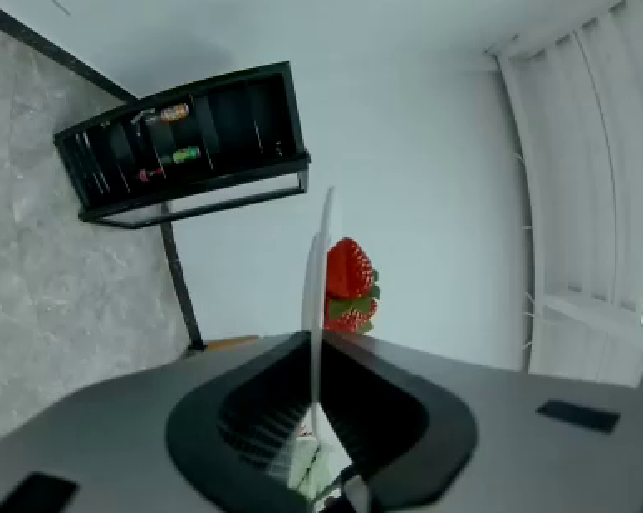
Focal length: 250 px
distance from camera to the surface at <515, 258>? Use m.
1.48 metres
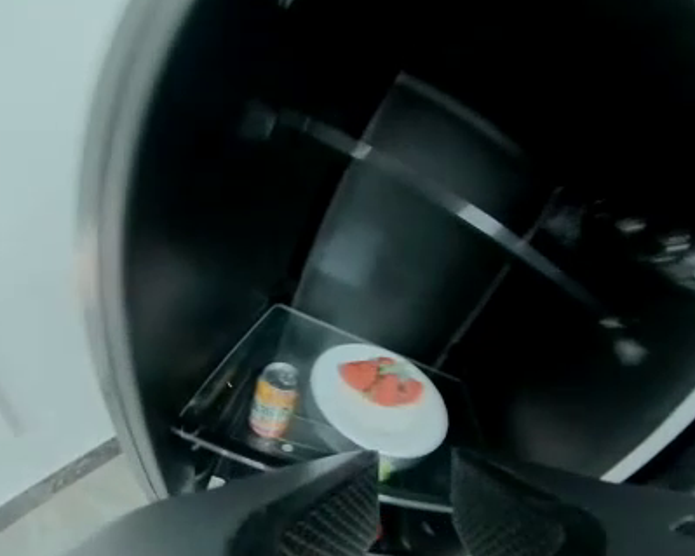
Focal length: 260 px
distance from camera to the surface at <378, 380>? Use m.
0.27 metres
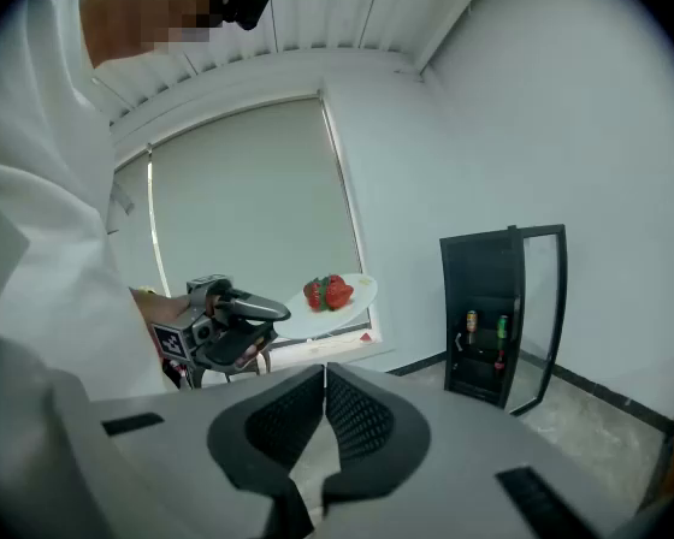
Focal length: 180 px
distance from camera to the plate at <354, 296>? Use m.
0.22 metres
